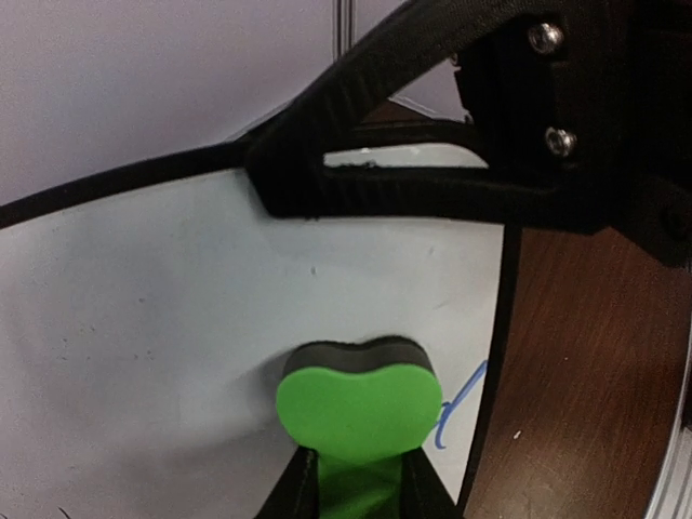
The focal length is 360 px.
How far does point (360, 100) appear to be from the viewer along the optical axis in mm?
61

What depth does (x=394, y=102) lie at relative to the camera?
582 mm

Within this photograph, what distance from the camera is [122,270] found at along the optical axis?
0.08m

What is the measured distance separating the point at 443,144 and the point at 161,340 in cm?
8.5

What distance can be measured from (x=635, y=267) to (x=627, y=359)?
149 mm

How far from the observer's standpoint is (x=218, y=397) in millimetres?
96

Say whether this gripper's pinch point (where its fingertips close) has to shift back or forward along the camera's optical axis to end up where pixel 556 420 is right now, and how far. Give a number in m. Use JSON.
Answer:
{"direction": "forward", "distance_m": 0.204}

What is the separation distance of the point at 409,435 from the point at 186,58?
49.6cm

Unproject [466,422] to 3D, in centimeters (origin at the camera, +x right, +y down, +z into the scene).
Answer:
(4.2, 5.7, 12.4)

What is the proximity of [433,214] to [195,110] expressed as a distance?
49.3 centimetres

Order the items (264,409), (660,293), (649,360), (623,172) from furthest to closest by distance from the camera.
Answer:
1. (660,293)
2. (649,360)
3. (264,409)
4. (623,172)

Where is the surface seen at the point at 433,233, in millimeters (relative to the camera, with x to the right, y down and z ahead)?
(19, -9, 88)

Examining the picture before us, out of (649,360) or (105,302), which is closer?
(105,302)

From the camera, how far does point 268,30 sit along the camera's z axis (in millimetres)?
460

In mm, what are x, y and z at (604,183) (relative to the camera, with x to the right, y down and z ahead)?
(52, -18, 62)

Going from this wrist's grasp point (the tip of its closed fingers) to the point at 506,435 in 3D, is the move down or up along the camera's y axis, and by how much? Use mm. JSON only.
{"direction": "down", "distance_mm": 98}

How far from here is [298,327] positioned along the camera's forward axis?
9.1cm

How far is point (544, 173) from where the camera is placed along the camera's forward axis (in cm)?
6.9

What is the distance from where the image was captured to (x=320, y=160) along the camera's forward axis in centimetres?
6.8

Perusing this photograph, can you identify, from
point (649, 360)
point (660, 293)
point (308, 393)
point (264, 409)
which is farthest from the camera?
point (660, 293)

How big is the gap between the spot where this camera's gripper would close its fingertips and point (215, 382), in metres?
0.05

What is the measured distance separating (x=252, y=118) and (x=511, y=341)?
49.8cm

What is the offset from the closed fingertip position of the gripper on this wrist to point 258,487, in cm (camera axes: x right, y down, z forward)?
(-3.7, 2.9, 2.5)

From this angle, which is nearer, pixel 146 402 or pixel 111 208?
pixel 111 208

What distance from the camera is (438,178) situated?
0.233 feet

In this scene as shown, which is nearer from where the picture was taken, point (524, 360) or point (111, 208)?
point (111, 208)

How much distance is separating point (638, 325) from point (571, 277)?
112 millimetres
